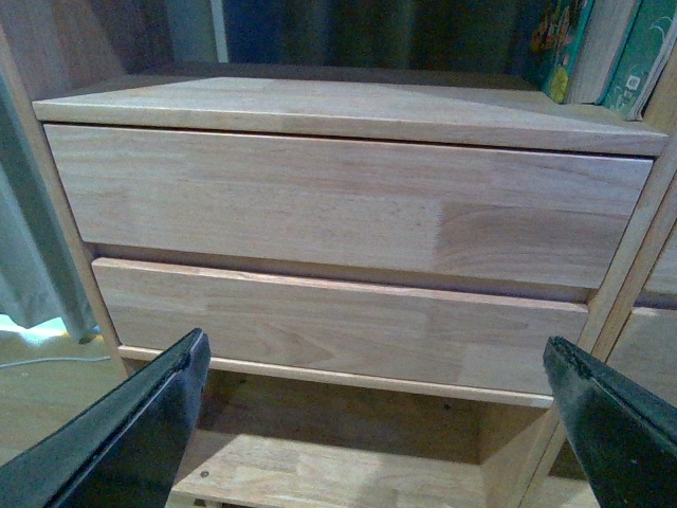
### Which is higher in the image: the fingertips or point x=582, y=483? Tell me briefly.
In the image, the fingertips appear higher than point x=582, y=483.

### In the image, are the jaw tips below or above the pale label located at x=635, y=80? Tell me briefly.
The jaw tips appear below the pale label located at x=635, y=80 in the image.

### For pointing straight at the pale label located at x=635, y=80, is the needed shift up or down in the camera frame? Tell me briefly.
Up, toward the pale label located at x=635, y=80.

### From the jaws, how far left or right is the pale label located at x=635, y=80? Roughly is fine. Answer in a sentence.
It's 25 cm to the right.

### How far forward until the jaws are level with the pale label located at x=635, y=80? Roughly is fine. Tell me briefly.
32 cm.

